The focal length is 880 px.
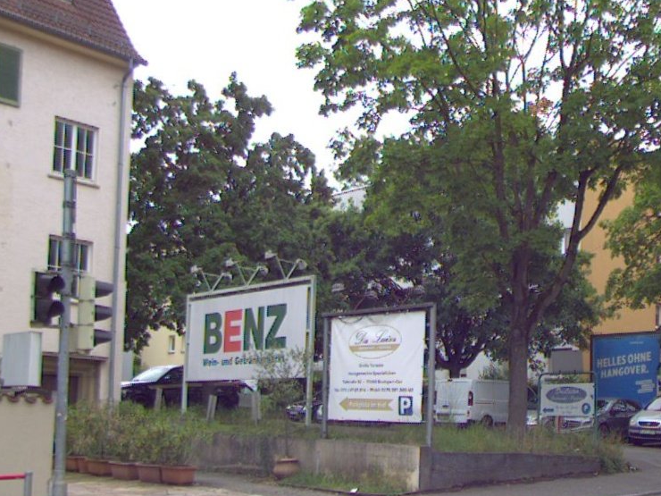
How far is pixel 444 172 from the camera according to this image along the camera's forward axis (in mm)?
15947

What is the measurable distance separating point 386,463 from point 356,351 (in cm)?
223

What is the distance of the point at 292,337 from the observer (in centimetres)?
1876

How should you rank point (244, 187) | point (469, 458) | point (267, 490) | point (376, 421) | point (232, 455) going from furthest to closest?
1. point (244, 187)
2. point (232, 455)
3. point (376, 421)
4. point (469, 458)
5. point (267, 490)

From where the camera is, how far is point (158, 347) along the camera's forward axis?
71.1 metres

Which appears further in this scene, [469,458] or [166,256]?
[166,256]

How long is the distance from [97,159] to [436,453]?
13.2 metres

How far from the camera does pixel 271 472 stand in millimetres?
16861

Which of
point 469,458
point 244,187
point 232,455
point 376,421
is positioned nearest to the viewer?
point 469,458

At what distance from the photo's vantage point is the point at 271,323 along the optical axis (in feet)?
63.6

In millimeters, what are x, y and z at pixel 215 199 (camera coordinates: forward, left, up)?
(26339, 3297, 1295)

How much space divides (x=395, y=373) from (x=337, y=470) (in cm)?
206

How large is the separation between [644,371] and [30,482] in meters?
24.1

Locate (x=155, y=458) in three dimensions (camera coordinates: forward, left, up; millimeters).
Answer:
(15977, 3167, -3700)

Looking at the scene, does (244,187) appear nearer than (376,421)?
No

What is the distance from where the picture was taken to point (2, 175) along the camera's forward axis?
22268 mm

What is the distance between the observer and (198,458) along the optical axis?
767 inches

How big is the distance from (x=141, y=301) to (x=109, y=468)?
25.8 ft

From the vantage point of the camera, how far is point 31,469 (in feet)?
37.0

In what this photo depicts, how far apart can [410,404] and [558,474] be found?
3.37 m

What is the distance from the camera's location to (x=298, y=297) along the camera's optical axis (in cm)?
1877

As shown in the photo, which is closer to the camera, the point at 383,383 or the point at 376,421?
the point at 383,383

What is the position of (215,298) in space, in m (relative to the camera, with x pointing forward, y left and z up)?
(21.26, 2.70, -1.18)
